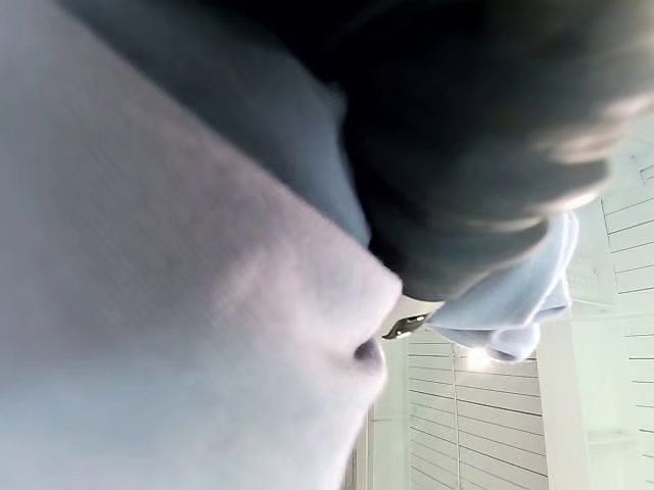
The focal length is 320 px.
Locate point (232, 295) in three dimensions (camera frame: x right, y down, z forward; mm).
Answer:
(-18, 6, 55)

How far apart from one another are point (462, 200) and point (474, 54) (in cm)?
2.5

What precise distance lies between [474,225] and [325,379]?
0.150 ft

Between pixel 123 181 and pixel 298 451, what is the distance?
0.060 meters

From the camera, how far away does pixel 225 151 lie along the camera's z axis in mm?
55

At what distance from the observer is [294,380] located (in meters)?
0.062

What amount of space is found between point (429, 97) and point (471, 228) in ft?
0.095

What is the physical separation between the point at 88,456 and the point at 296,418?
0.034 m

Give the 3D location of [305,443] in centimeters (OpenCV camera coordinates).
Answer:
(-0.6, 3.8, 6.7)

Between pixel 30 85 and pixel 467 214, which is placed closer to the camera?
pixel 30 85

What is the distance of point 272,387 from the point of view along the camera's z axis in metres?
0.061

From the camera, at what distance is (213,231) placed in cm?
5.4

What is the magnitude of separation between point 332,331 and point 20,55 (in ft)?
0.218

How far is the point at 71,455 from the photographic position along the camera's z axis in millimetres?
46

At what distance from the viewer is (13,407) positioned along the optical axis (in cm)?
4.4

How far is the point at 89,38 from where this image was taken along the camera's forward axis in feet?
0.158

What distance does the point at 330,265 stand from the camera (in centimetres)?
6.4

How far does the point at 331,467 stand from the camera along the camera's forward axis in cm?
7.3

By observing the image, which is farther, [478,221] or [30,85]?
[478,221]

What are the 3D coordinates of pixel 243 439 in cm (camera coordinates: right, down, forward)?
(-1.7, 3.3, 6.0)
